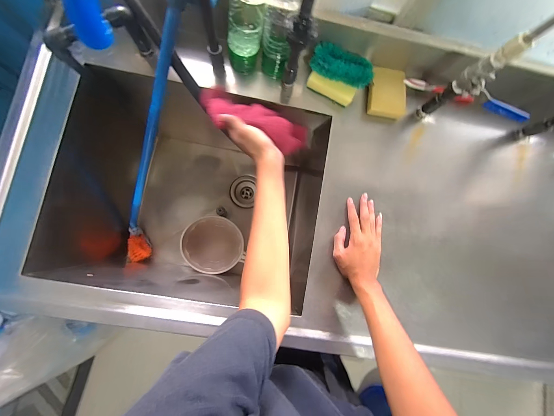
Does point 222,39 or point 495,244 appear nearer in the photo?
point 222,39

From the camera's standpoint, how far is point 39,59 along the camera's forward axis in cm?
46.2

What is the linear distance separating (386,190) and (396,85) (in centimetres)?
22.3

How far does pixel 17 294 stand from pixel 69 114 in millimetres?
345

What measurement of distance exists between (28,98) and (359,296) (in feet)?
2.38

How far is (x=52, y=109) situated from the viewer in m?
0.46

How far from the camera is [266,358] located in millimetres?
272

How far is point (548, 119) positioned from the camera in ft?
1.64

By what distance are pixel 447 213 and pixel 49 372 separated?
1.08 metres

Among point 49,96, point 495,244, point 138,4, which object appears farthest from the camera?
point 495,244

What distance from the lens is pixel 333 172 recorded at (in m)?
0.51

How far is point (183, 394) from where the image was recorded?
0.635ft

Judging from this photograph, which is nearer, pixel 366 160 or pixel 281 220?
pixel 281 220

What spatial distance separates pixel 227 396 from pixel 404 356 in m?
0.26

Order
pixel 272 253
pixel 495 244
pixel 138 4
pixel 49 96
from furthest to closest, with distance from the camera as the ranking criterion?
pixel 495 244 > pixel 49 96 > pixel 138 4 > pixel 272 253

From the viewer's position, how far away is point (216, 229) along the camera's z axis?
762mm

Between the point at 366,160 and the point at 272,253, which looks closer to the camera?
the point at 272,253

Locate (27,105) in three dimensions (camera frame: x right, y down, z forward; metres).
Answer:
(-0.476, -0.194, 0.453)

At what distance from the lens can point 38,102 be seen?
46.1 cm

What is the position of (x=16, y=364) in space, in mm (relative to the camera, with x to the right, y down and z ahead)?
(-570, 341, 521)

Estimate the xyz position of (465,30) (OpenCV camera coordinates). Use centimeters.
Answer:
(39.5, -37.1, 49.8)

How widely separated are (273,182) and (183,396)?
0.30 meters

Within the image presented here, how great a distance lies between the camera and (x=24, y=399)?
1.14 m
